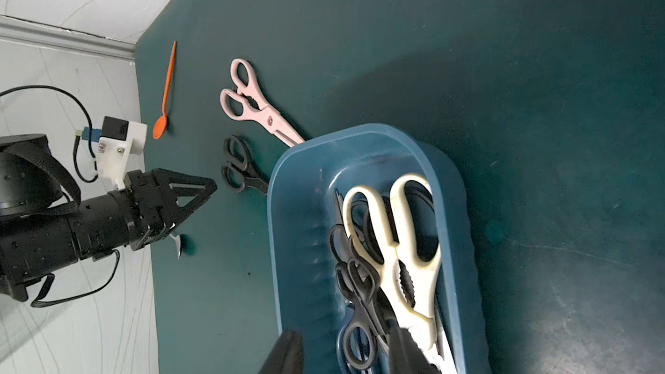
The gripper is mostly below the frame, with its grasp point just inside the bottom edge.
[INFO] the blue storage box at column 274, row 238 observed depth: 0.278 meters
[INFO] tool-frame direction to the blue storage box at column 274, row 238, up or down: down
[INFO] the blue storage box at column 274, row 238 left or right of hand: left
